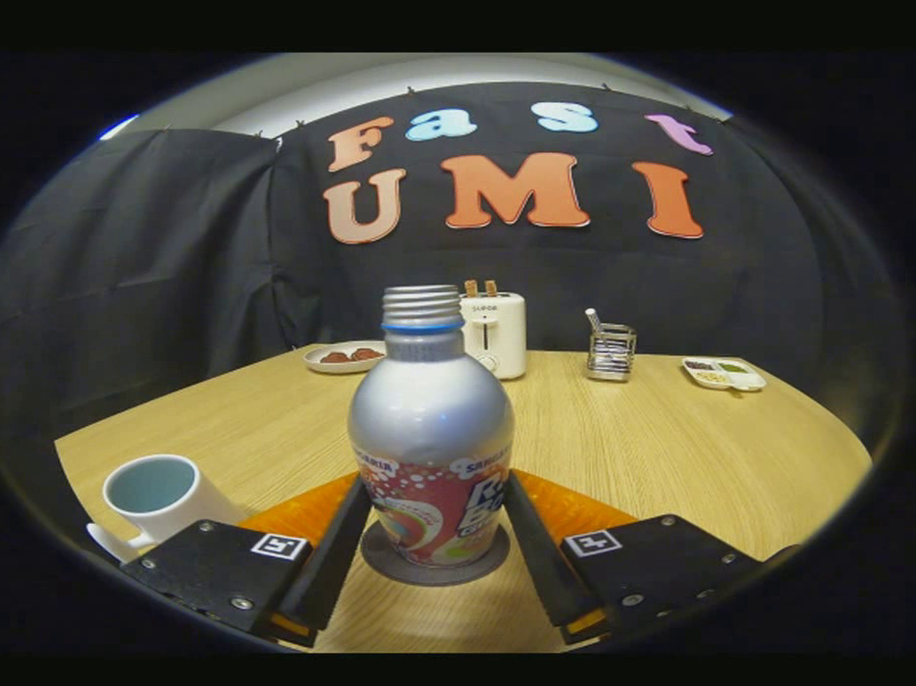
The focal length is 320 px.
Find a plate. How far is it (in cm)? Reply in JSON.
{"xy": [354, 366], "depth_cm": 64.5}
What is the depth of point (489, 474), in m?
0.12
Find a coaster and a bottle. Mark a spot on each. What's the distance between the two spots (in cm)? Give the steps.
Coaster: at (385, 560), depth ≈ 15.8 cm
Bottle: at (429, 410), depth ≈ 10.4 cm
Offset in the image plane ≈ 13.0 cm
Depth offset = 15.8 − 10.4 = 5.4 cm
Distance = √(offset in the image plane² + depth offset²) = √(13.0² + 5.4²) = 14.1 cm
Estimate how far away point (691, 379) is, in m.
0.45
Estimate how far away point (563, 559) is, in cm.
6.7
